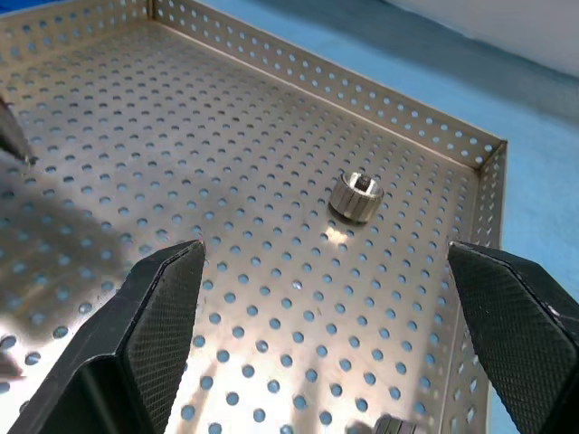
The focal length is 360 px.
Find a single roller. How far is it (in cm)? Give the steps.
Pixel: (355, 196)
Opposite edges: (336, 185), (377, 209)
Size in the image = √((377 - 336)² + (209 - 185)²) = 48 px
Real size ≈ 3.4 cm
Distance from the camera = focal length × real size / size in the image = 360 × 3.4 / 48 = 25.5 cm
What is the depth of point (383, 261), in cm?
24.7
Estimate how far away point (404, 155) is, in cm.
33.6
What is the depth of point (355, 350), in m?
0.201
